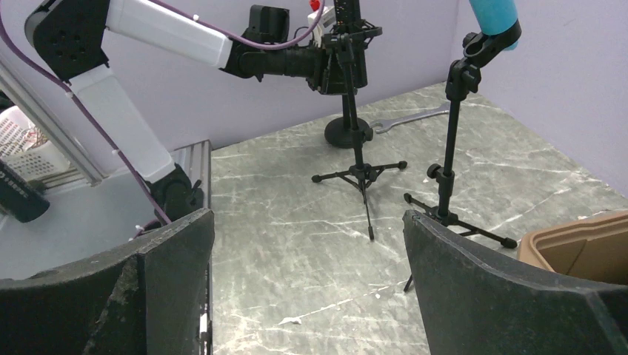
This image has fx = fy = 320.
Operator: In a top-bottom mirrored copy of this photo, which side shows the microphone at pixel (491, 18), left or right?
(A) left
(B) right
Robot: (B)
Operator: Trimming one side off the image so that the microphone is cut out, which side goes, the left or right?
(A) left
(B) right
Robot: (B)
